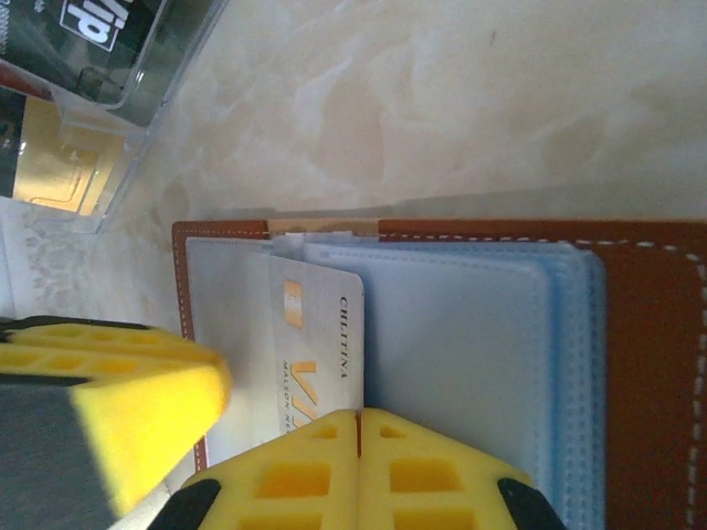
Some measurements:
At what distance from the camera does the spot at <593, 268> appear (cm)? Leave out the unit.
6.3
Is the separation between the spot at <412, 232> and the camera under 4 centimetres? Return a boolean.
False
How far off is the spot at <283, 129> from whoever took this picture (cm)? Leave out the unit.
11.7
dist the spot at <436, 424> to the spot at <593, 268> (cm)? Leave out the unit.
3.9
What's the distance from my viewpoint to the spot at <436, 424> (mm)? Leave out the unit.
80
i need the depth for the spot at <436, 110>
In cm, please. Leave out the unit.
8.3
